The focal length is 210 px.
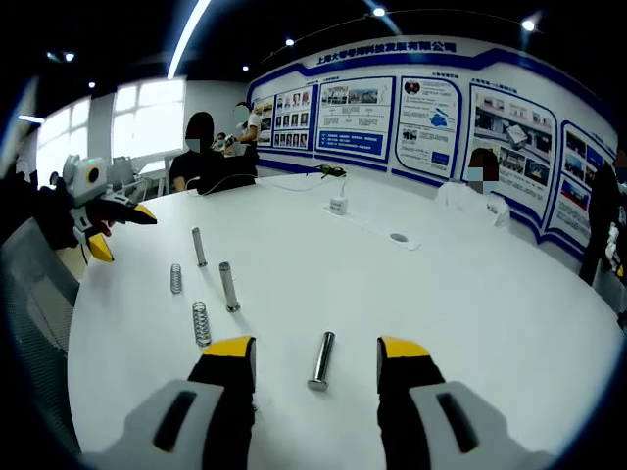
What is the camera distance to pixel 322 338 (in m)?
0.177

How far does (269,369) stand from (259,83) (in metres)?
4.969

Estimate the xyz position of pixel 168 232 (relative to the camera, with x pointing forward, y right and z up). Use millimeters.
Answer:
(351, -309, 20)

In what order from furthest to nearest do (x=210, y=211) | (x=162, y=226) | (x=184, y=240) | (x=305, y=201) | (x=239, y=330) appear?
(x=305, y=201), (x=210, y=211), (x=162, y=226), (x=184, y=240), (x=239, y=330)

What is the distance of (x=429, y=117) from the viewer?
5.100 feet

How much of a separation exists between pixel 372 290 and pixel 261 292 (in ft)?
0.462

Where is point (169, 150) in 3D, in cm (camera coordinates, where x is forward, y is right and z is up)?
(324.8, -313.2, 195.7)

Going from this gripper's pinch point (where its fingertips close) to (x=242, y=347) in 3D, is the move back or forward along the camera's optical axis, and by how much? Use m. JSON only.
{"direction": "back", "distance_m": 0.035}

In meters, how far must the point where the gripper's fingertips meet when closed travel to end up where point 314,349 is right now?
0.061

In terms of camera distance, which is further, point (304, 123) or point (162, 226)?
point (304, 123)

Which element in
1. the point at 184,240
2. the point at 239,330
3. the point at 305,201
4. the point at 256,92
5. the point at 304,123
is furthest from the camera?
the point at 256,92

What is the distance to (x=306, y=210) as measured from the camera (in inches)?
20.26

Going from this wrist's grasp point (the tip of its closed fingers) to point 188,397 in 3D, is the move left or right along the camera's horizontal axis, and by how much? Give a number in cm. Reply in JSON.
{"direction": "left", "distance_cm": 5.0}

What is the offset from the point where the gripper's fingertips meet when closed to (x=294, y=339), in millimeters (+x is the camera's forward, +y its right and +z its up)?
(56, -26, -31)

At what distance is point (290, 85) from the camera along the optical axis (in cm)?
276.9

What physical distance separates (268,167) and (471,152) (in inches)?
138.64

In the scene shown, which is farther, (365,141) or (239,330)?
(365,141)

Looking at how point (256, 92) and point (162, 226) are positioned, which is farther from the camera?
point (256, 92)

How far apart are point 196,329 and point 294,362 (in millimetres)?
101

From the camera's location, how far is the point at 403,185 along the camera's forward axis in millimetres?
2050

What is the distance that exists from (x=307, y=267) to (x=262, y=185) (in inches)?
21.48

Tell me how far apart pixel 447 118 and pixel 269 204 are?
6.444ft

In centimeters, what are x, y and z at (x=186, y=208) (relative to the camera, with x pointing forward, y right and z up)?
(48.4, -36.1, 9.4)

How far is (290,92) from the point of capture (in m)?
2.817

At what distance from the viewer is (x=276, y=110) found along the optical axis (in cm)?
319.5

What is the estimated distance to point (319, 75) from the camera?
229.7 centimetres

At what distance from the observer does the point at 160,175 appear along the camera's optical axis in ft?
4.823
